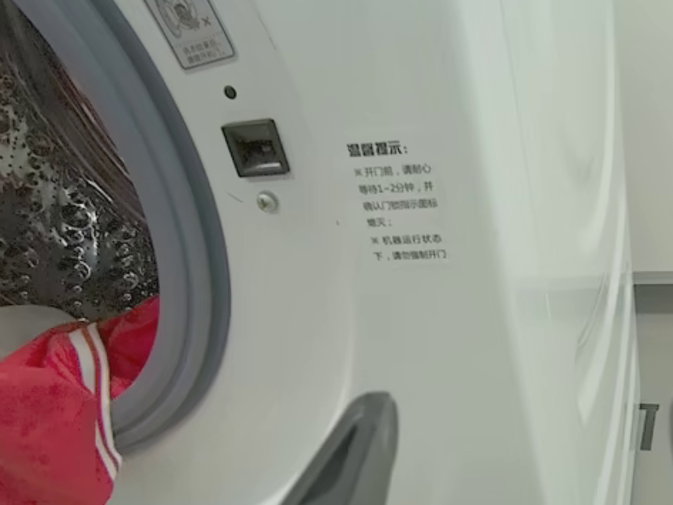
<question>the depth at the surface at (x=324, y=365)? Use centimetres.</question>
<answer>34 centimetres</answer>
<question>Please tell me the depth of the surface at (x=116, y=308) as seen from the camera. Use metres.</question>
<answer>0.55 metres</answer>
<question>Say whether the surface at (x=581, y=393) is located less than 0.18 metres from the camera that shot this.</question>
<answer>nope</answer>
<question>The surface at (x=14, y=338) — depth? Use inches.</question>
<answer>20 inches</answer>
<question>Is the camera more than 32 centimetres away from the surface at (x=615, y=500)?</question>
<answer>yep</answer>
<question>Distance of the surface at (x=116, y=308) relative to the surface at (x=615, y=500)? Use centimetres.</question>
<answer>42 centimetres</answer>
